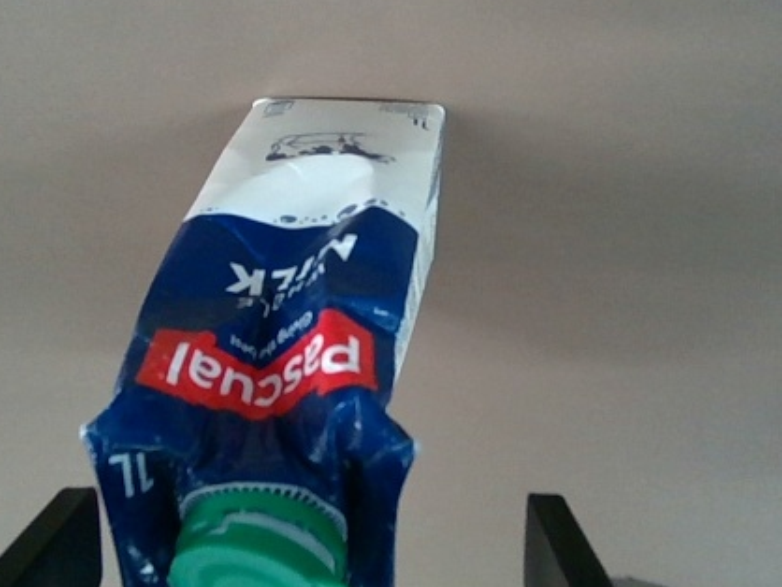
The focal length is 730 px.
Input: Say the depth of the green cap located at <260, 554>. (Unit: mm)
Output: About 115 millimeters.
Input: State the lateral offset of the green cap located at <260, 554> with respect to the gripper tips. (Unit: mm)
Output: 7 millimeters to the left, roughly.
